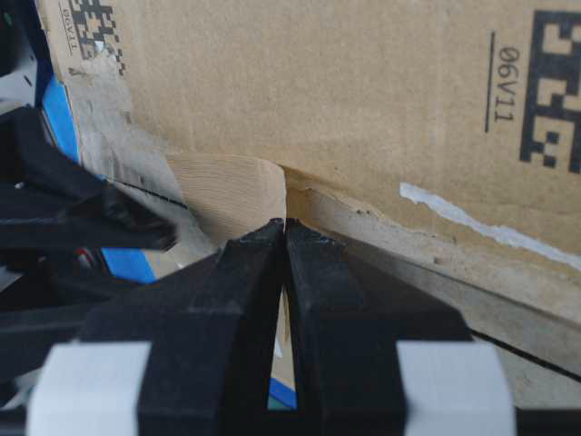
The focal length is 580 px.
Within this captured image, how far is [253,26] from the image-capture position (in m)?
0.14

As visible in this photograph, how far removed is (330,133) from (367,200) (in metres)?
0.02

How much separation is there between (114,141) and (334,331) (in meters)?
0.17

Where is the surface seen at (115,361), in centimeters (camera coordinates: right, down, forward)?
(-1.9, 1.7, 6.5)

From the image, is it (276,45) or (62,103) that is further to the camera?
(62,103)

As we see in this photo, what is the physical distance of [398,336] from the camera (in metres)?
0.07

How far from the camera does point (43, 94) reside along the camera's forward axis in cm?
56.2

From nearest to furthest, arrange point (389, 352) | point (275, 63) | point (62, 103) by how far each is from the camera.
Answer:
point (389, 352) → point (275, 63) → point (62, 103)

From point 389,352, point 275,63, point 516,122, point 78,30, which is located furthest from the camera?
point 78,30

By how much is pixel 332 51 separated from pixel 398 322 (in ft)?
0.24

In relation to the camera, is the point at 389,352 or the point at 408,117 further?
the point at 408,117

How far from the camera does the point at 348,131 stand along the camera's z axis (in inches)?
5.16

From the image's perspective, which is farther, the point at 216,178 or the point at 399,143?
the point at 216,178

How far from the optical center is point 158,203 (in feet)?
0.71

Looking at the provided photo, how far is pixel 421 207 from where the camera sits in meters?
0.12

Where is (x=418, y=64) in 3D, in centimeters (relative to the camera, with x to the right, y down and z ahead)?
(2.6, -2.8, 11.0)

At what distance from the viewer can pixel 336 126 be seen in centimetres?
13.3

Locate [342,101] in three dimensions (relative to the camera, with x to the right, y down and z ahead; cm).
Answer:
(1.4, -2.5, 12.9)

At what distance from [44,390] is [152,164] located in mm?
149

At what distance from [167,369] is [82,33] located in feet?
0.56

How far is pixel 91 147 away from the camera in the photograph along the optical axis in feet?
0.77

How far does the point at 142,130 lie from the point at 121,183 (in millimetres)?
37

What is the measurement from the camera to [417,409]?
0.06 m
